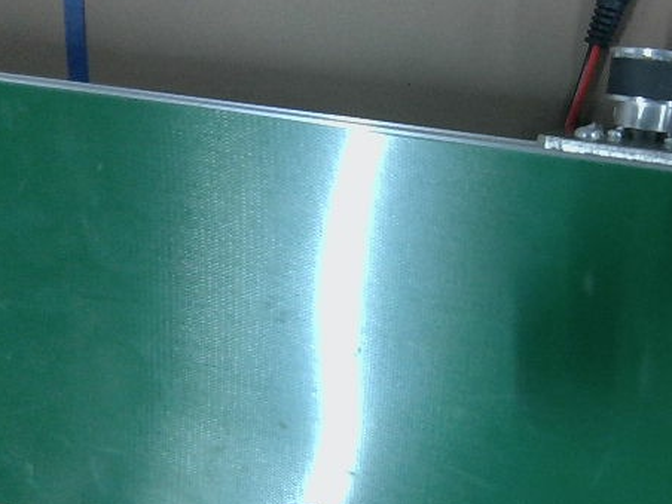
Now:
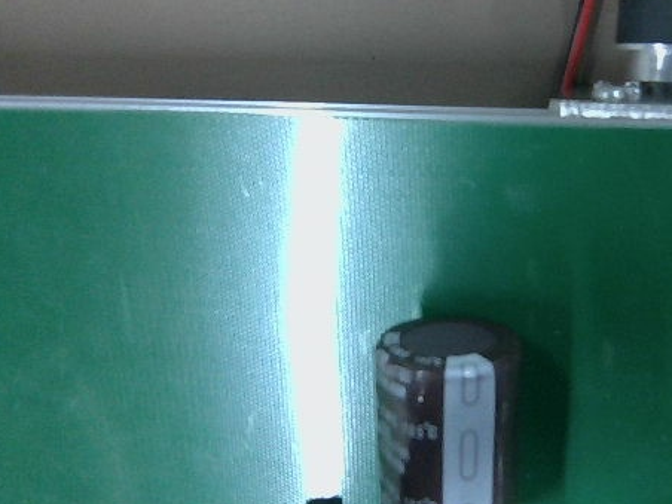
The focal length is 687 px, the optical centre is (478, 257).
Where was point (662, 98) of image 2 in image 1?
[637, 143]
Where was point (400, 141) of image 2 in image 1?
[417, 157]
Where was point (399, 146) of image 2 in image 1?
[415, 160]
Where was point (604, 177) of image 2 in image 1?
[575, 201]
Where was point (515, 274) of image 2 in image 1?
[497, 273]
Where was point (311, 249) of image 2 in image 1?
[336, 236]
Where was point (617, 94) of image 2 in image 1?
[594, 135]
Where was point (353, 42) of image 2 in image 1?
[394, 69]
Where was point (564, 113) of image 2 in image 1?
[548, 146]
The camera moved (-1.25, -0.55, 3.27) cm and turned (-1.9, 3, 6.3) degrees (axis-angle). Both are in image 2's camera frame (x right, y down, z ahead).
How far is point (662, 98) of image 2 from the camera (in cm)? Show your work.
Match in image 1: (637, 143)
Lens distortion: small
Without the rotation = (637, 143) rotated by (1.9, -3, -6.3) degrees = (586, 106)
Shift in x = 586 − 662 = -76 px
Pixels from centre = 586 − 478 = 108 px
Depth = (focal length × move right − pixels from centre × move ahead) / shift = (687 × (-1.25) − 108 × 3.27) / (-76) = (-858.75 − 353.16) / (-76) = -1211.91 / (-76) = 15.9 cm
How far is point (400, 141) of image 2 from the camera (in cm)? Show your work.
Match in image 1: (417, 157)
Lens distortion: small
Without the rotation = (417, 157) rotated by (1.9, -3, -6.3) degrees = (368, 142)
Shift in x = 368 − 400 = -32 px
Pixels from centre = 368 − 478 = -110 px
Depth = (focal length × move right − pixels from centre × move ahead) / shift = (687 × (-1.25) − (-110) × 3.27) / (-32) = (-858.75 − (-359.7)) / (-32) = -499.05 / (-32) = 15.6 cm
